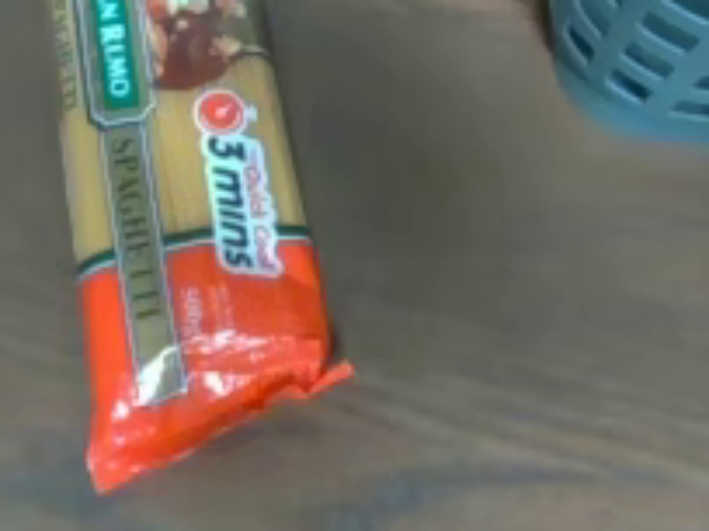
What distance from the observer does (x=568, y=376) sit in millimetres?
438

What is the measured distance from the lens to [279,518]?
0.41 metres

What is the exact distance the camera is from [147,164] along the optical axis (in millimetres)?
406

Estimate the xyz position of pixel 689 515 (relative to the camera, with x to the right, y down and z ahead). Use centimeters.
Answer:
(12.1, 8.9, 42.8)

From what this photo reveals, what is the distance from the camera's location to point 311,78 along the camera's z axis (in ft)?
1.51

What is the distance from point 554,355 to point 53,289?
19.0 centimetres

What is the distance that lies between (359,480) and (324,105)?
0.15 meters

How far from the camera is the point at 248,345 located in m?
0.39

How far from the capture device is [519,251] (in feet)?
1.48

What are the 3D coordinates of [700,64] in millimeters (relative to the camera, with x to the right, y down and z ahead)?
(119, -71, 394)

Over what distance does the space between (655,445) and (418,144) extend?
14.6cm

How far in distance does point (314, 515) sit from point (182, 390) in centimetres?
6.7

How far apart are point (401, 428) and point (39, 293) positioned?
14.2 cm

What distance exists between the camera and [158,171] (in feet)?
1.33

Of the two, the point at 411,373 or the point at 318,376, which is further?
the point at 411,373

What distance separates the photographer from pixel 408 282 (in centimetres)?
44.0

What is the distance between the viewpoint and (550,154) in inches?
18.33

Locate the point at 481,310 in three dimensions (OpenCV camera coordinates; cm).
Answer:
(4.8, 1.6, 44.1)

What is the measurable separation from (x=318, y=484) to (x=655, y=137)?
19.9 centimetres
